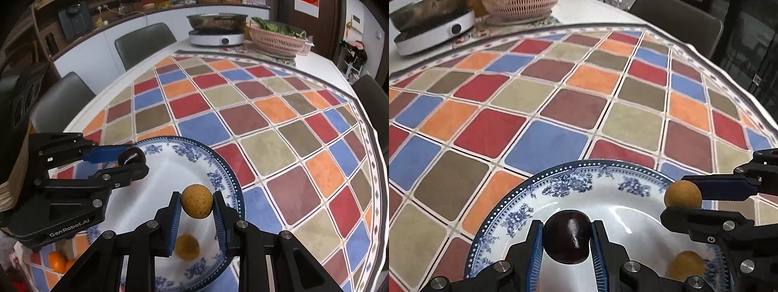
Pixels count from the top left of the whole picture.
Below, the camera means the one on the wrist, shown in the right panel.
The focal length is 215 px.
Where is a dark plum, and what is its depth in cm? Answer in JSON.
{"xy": [568, 240], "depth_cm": 10.6}
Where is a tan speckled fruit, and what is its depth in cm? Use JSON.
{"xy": [683, 193], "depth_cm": 11.8}
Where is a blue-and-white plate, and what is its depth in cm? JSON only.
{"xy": [534, 193], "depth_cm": 17.7}
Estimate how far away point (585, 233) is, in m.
0.111
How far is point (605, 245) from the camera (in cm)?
9.4
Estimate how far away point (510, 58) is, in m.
0.337
